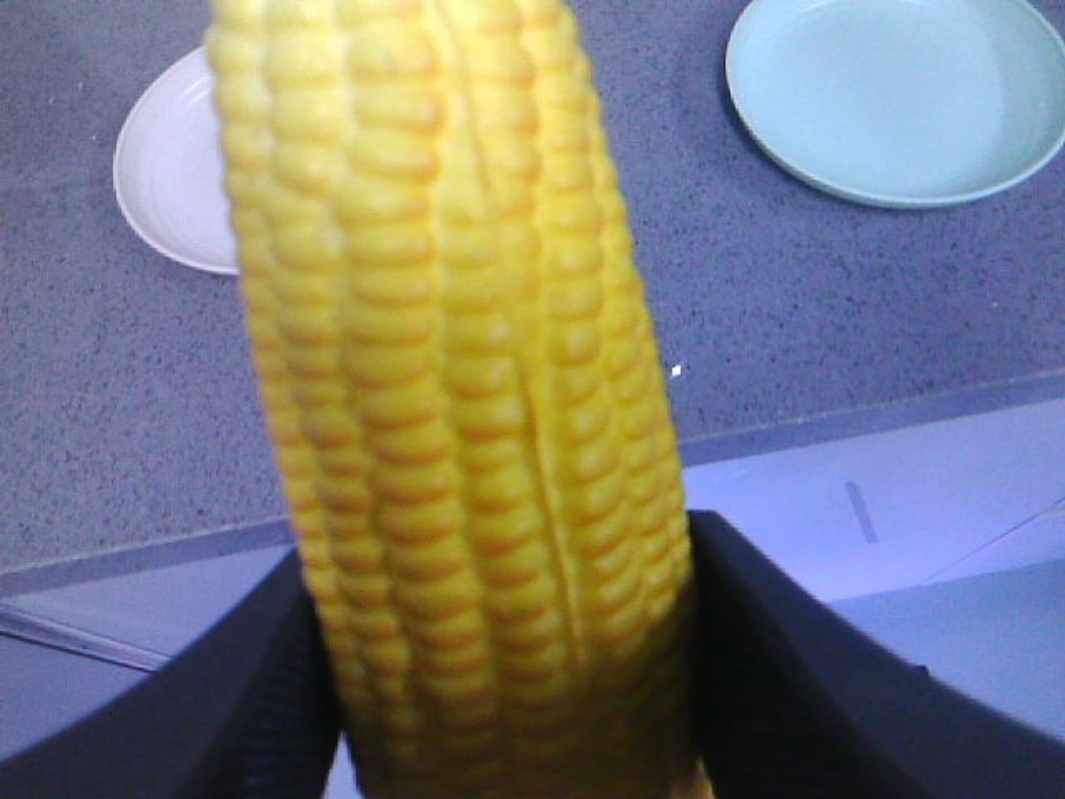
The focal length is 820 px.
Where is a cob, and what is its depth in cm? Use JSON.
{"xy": [450, 323], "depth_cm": 8.1}
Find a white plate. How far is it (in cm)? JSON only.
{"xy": [168, 157], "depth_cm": 52.3}
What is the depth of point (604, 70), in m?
0.536
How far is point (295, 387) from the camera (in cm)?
8.5
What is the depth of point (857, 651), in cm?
7.8
